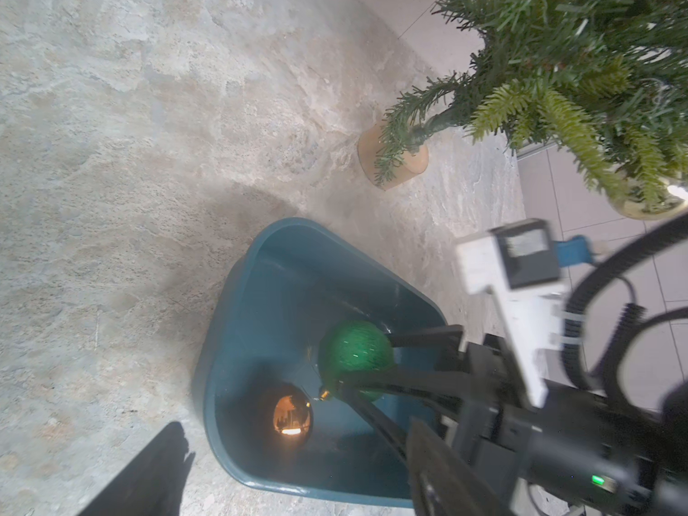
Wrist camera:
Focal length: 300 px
- How far must the arm move sideways so the gripper is aligned with the glittery green bauble? Round it.
- right 4 cm
- Guess how far the glittery green bauble is from the lens. Round it.
- around 23 cm
